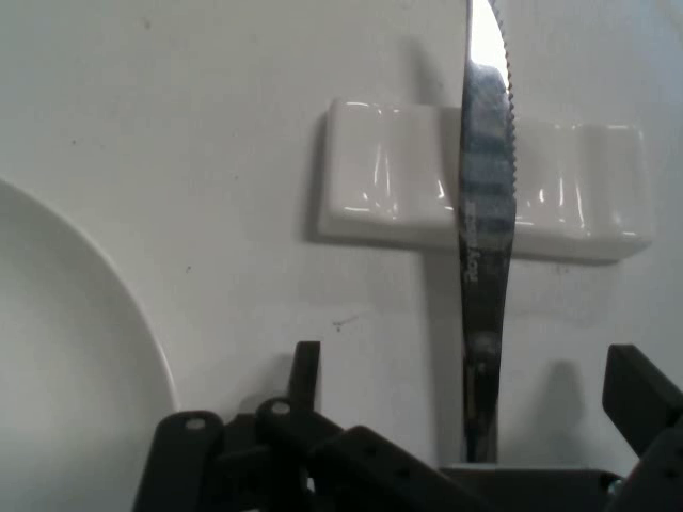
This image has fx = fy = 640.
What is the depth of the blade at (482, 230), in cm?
19.0
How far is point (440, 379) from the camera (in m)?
0.204
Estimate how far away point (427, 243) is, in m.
0.208
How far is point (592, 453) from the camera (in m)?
0.205
